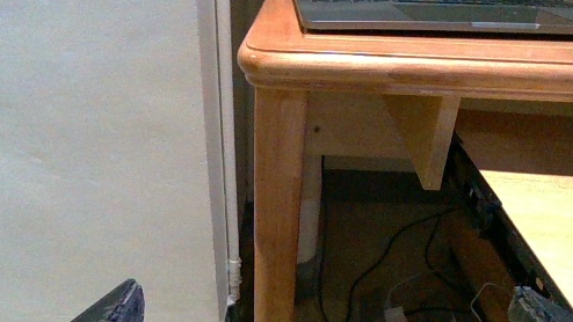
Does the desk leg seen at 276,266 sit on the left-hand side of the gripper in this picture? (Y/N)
Y
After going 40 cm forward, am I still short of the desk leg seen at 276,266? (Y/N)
N
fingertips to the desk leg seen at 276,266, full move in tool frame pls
left: 1.6 cm, down: 18.9 cm, forward: 25.6 cm
